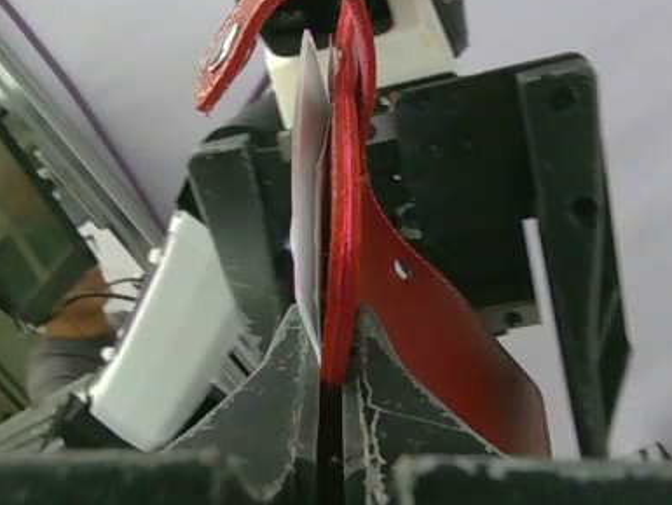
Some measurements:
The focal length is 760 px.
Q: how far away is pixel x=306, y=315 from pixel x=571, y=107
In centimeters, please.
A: 12.2 centimeters
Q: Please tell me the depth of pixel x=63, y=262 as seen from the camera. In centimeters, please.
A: 66.4 centimeters
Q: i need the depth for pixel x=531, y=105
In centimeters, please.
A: 21.3 centimeters
